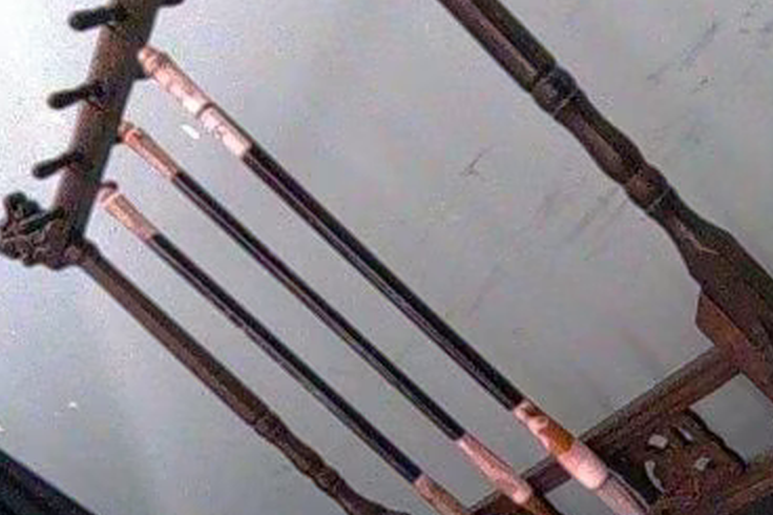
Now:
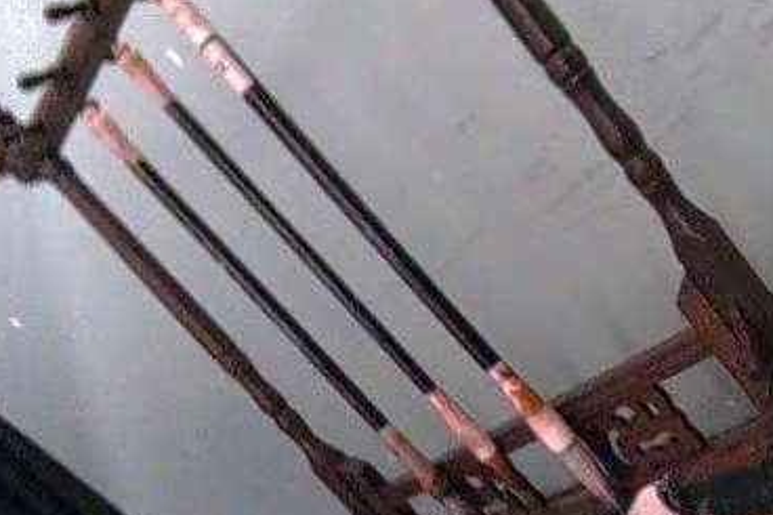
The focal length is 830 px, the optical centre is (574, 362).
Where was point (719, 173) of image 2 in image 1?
[735, 185]
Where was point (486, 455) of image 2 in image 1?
[522, 497]
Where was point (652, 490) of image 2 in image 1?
moved
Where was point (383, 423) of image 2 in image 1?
[417, 474]
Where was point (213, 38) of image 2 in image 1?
[208, 106]
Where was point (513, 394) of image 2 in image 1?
[541, 432]
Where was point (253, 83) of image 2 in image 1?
[250, 145]
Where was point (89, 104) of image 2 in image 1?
[105, 184]
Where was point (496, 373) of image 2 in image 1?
[521, 412]
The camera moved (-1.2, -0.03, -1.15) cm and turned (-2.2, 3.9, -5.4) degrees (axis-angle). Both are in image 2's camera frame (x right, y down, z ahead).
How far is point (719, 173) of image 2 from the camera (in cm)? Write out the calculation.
Same point in image 1: (735, 185)
Lens distortion: small
Without the rotation = (735, 185) rotated by (2.2, -3.9, 5.4) degrees = (696, 167)
Parallax in x = 696 − 719 = -23 px
Pixels from centre = 696 − 574 = 122 px
Depth = (focal length × move right − pixels from centre × move ahead) / parallax = (830 × (-1.2) − 122 × (-1.15)) / (-23) = (-996 − (-140.3)) / (-23) = -855.7 / (-23) = 37.2 cm
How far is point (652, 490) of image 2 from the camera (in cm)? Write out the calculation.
Same point in image 1: it moved, so can't triangulate
Depth ≈ 15.5 cm
